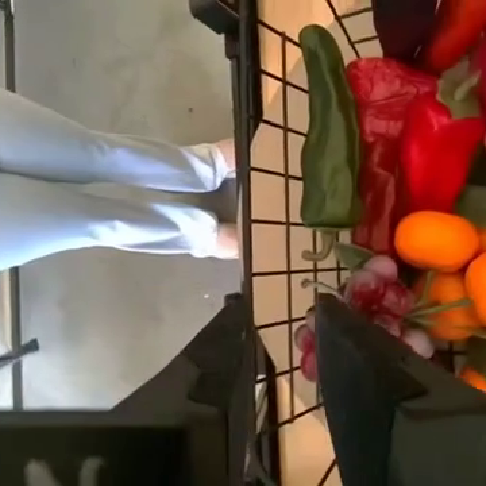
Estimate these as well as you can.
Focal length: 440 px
If this photo were flipped top to bottom, which half would the green pod appear in, right or left?
(1) left
(2) right
Answer:
2
Reading across the image the way English is read, which one comes later, the red chili located at column 442, row 141 or the green pod?
(1) the green pod
(2) the red chili
Answer:
2
If the camera rolled a half turn around its lens axis, which side of the image would the red chili located at column 442, row 141 be on, left or right?
(1) right
(2) left
Answer:
2
